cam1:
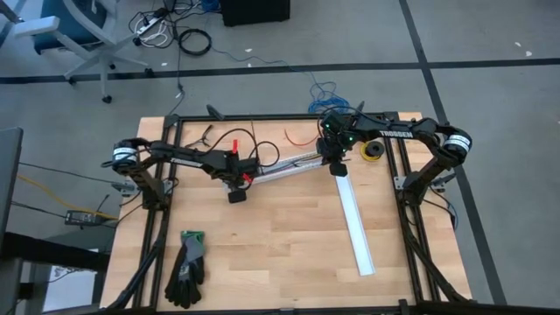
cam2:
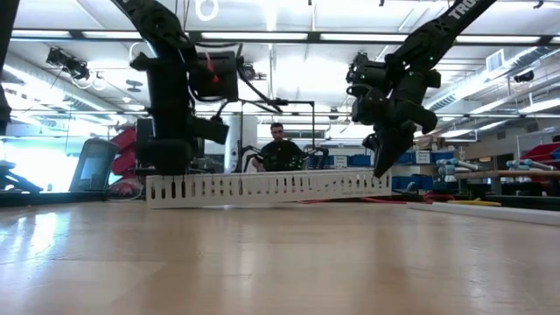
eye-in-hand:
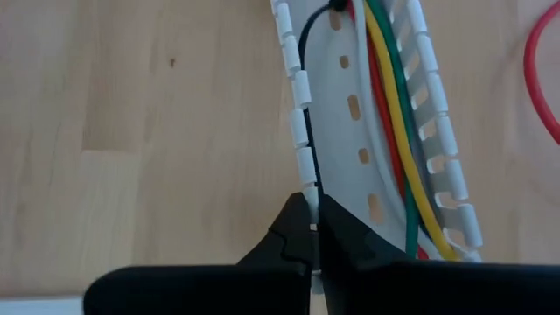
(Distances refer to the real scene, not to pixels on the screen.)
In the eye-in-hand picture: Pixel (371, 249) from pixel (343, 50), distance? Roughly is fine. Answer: roughly 13cm
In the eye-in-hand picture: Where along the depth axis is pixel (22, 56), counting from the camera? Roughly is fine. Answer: It's about 20cm away.
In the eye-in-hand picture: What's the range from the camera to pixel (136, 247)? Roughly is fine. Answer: Around 18cm.
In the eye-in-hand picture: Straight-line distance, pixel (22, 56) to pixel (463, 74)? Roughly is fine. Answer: approx 29cm
